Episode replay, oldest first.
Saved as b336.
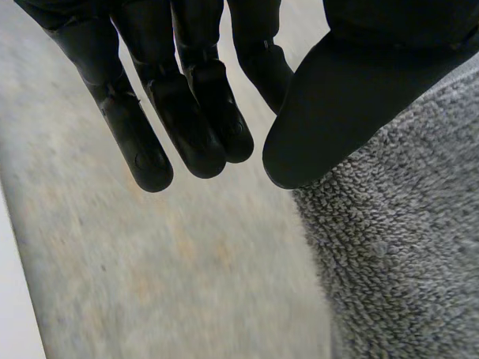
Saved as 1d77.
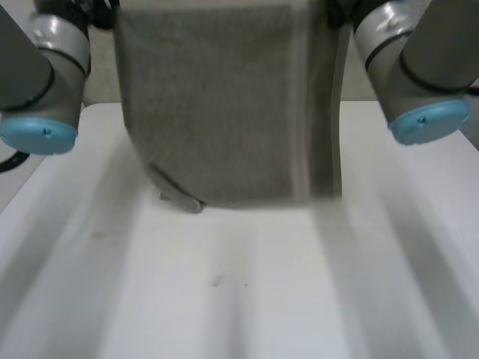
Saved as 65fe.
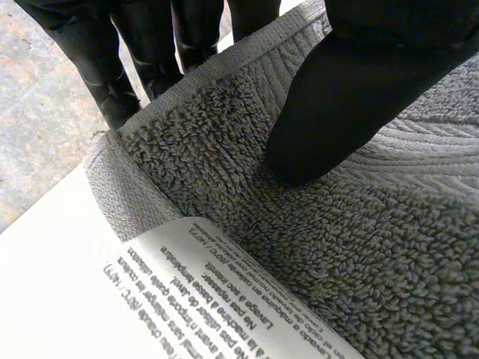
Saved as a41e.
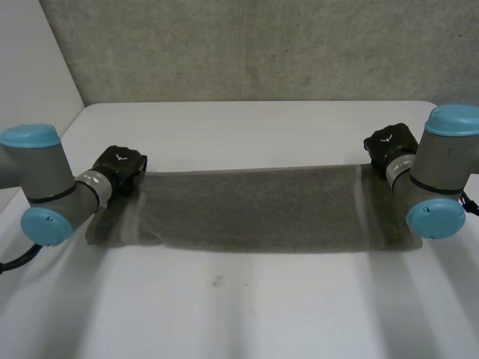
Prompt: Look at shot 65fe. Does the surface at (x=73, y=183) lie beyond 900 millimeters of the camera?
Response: No

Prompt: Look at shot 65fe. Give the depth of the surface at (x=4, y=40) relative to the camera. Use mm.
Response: Roughly 425 millimeters

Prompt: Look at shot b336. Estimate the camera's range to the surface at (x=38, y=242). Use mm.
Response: Roughly 548 millimeters

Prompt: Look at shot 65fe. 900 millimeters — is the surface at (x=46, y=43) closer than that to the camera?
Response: Yes

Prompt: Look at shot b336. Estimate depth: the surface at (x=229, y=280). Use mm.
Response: Roughly 522 millimeters

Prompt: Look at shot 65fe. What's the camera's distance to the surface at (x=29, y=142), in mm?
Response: Roughly 472 millimeters

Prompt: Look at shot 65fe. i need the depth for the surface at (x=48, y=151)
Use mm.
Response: Roughly 487 millimeters

